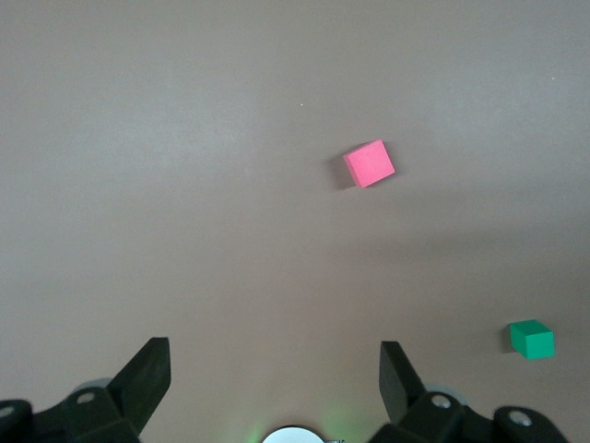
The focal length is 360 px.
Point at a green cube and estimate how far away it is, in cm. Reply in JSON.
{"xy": [531, 337], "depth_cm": 64.3}
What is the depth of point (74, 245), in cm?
66.6
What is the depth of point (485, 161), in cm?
63.5
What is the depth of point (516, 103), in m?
0.62
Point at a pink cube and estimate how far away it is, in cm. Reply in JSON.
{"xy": [370, 165], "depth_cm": 57.8}
